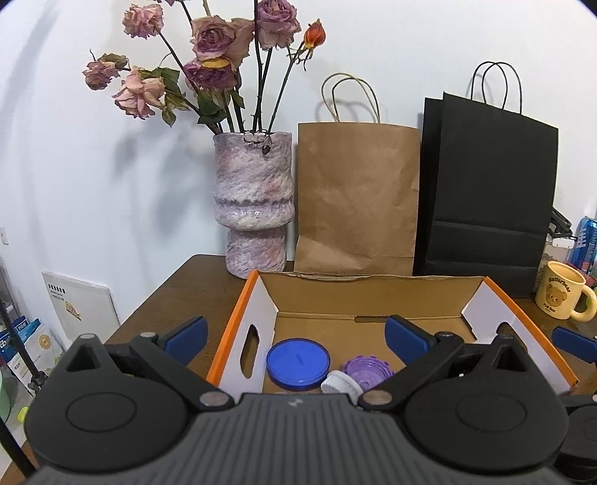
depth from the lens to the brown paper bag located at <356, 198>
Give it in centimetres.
It's roughly 43.3 cm from the lens.
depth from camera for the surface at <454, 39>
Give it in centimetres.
It's 34.7 cm away.
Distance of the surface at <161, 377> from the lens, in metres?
Estimated at 0.067 m.
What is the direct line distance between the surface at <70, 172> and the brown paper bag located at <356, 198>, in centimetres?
They're about 74.5 cm apart.
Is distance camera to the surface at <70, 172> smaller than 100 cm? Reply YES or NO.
YES
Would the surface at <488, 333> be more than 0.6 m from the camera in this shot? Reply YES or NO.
NO
